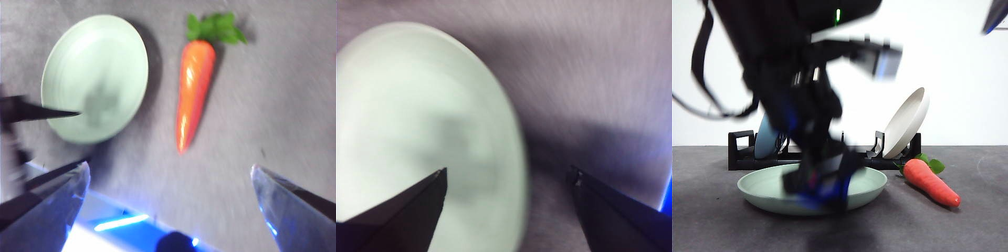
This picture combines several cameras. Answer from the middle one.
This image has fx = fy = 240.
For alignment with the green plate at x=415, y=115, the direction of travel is left.
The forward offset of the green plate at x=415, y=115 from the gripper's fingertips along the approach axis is 6.0cm.
